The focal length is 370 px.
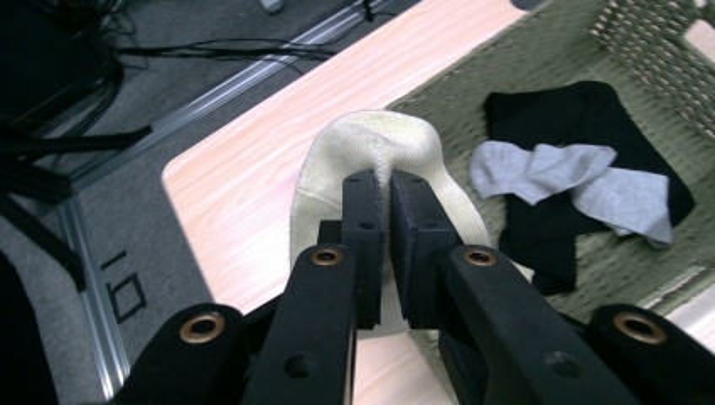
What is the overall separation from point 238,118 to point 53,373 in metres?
1.173

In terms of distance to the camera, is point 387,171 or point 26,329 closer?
point 387,171

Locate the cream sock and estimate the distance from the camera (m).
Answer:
[338,159], 0.146 m

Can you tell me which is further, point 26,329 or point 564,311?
point 26,329

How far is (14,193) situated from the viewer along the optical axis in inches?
45.10

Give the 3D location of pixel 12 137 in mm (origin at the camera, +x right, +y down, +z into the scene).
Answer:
(-1073, -203, 1131)

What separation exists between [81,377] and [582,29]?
1.483 m

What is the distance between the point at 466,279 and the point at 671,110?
0.492 meters

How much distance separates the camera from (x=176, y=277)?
114.7 cm

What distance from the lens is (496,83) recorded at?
41.7cm

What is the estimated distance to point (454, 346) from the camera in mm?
79

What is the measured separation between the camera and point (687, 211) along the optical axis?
37.5 cm

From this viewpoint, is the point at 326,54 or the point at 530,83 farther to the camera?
the point at 326,54

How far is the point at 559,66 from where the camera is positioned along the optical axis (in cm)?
44.6

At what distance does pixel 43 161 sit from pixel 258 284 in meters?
1.369

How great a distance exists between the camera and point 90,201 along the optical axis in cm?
128.2

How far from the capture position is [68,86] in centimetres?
127.9

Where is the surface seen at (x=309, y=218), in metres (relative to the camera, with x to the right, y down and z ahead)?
(-0.021, 0.007, 0.159)
